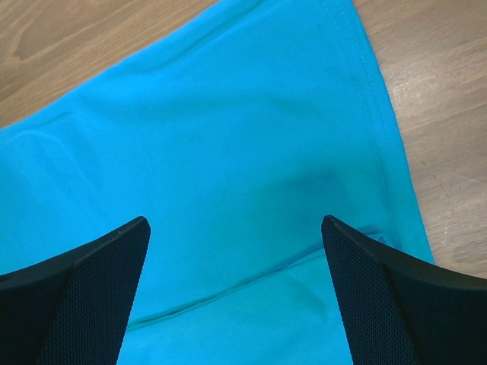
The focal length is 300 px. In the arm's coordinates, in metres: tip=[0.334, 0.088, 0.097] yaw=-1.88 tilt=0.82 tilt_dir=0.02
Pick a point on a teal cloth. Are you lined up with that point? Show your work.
Teal cloth: pixel (247, 127)
Where the gripper would land if lowered straight down: (272, 198)
Gap right in the picture ≈ -0.018 m
Gap up in the picture ≈ 0.054 m
Picture right, in the arm's axes = (cos(yaw), sin(yaw)) = (cos(-1.88), sin(-1.88)) = (-0.304, -0.953)
Picture up, in the arm's axes = (-sin(yaw), cos(yaw)) = (0.953, -0.304)
Move = gap right × picture right + gap up × picture up = -0.018 × (-0.304, -0.953) + 0.054 × (0.953, -0.304) = (0.057, 0.001) m
Target = tip + move = (0.334, 0.088) + (0.057, 0.001) = (0.391, 0.089) m
Distance to move = √(0.057² + 0.001²) = 0.057 m
Lined up (within 0.02 m)? 0.057 ≥ 0.02, so no
